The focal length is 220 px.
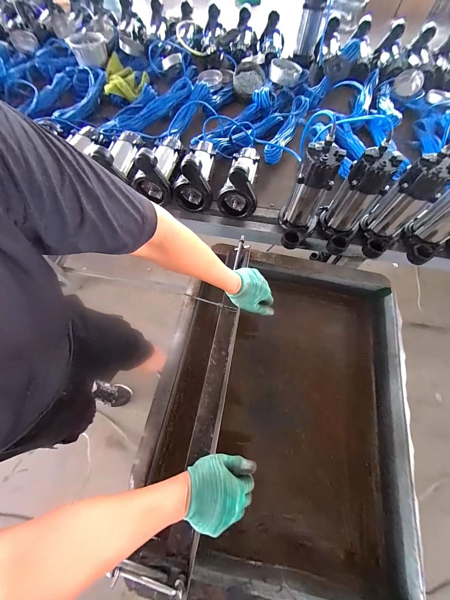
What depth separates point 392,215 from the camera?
623 mm

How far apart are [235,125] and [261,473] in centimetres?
115.1

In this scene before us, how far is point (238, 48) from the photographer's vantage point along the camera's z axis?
1055 millimetres

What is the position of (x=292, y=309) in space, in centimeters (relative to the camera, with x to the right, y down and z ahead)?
(23.9, 3.2, 77.1)

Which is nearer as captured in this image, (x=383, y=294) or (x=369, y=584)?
(x=369, y=584)

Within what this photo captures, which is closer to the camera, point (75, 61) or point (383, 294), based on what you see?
point (383, 294)

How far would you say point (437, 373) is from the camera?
4.535 feet

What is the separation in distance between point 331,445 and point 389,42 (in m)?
1.805

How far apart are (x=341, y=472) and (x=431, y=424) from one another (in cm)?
114.1

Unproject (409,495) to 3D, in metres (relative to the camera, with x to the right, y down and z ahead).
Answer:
(0.388, 0.411, 0.461)

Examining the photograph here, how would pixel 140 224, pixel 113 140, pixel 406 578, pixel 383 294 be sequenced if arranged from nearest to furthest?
pixel 140 224 → pixel 406 578 → pixel 383 294 → pixel 113 140

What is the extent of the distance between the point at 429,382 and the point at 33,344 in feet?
6.396

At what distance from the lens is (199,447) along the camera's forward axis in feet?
1.562

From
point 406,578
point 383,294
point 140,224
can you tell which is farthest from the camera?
point 383,294

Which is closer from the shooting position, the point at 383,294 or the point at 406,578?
the point at 406,578

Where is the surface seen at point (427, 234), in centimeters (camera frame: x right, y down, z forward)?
(61.1, -19.6, 66.1)

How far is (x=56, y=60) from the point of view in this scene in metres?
1.060

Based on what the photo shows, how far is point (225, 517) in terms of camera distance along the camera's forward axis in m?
0.374

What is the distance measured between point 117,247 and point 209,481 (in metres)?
0.424

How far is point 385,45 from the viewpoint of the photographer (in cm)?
107.4

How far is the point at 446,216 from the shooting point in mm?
605

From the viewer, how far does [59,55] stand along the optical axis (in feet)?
3.446

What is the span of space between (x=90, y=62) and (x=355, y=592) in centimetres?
199.1
